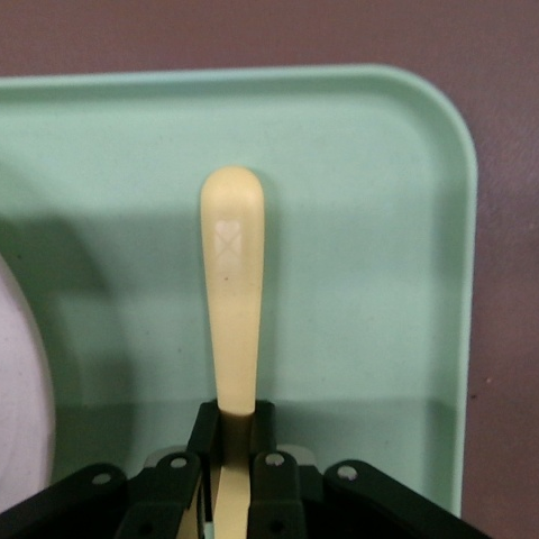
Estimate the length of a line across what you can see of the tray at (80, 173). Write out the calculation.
Physical size ~ 12.8 cm
Opposite edges: (181, 442), (192, 72)
Size in pixels = sqrt((192 - 181)**2 + (442 - 72)**2) = 370 px
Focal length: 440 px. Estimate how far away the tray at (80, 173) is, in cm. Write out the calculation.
Distance = focal length * physical size / size in pixels = 440 * 12.8 / 370 = 15.2 cm
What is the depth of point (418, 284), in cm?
14.5
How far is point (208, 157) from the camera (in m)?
0.146
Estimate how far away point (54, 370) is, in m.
0.159
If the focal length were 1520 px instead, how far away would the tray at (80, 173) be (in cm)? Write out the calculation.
Distance = focal length * physical size / size in pixels = 1520 * 12.8 / 370 = 52.6 cm
